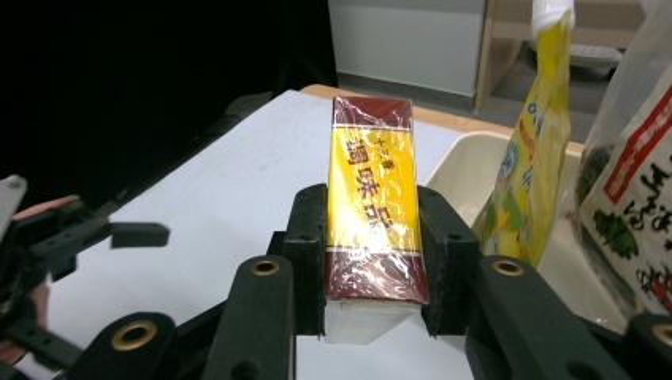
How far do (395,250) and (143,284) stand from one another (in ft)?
1.177

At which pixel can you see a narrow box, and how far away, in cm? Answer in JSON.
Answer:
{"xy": [373, 190], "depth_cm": 9.3}

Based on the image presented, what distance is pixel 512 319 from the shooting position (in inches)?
2.19

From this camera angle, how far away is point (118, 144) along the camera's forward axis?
4.252ft

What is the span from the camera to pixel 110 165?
1.307m

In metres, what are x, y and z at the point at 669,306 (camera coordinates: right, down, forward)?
(0.180, 0.063, 0.184)

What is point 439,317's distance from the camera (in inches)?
3.12

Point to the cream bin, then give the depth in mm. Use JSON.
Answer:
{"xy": [463, 170], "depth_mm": 319}

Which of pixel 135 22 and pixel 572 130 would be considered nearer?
pixel 135 22

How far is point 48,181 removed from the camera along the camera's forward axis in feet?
3.797

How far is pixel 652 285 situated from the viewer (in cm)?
19.2

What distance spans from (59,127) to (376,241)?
139.4 cm

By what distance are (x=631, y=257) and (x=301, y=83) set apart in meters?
1.509

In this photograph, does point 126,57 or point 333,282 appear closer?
point 333,282

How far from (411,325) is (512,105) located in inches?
57.79

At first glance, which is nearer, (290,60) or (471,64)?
(471,64)

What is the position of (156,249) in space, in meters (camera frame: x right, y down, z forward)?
(-0.204, 0.069, 0.391)

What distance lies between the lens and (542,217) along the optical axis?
184 millimetres

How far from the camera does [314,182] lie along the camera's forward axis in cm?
43.2
